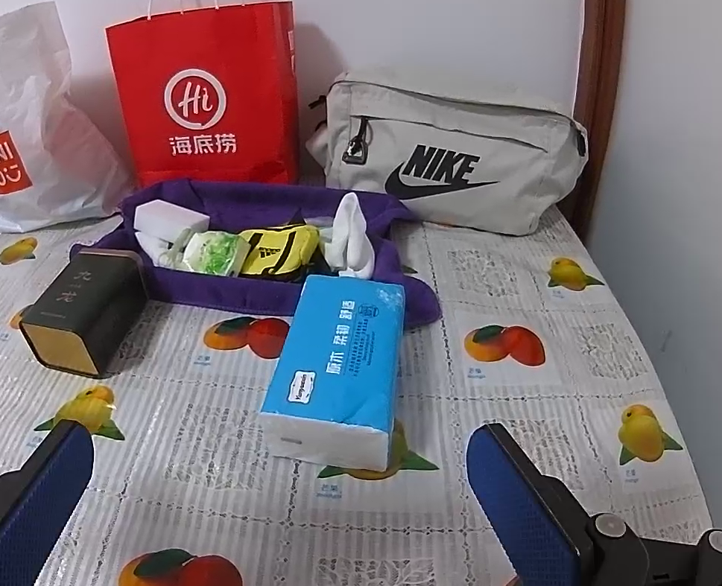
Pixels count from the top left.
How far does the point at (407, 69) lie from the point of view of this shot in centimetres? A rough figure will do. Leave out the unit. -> 57
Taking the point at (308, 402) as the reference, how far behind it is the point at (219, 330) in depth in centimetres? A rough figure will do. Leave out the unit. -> 13
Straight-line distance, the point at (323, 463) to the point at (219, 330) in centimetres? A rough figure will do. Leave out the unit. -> 18
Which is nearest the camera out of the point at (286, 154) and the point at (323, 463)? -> point at (323, 463)
